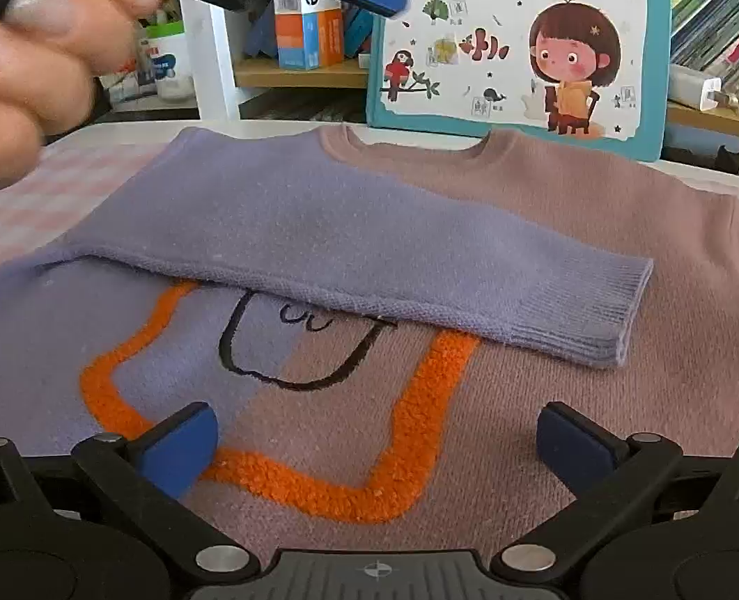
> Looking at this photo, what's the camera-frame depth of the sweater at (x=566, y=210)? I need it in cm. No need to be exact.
27 cm
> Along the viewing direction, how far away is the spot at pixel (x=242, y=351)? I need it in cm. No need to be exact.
20 cm
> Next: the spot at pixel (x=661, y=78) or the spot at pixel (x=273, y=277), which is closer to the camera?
the spot at pixel (x=273, y=277)
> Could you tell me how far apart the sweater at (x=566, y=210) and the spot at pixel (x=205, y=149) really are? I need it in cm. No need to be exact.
25 cm
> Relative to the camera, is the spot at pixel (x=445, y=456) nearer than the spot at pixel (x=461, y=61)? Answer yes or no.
yes
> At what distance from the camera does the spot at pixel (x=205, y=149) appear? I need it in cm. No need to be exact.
35 cm
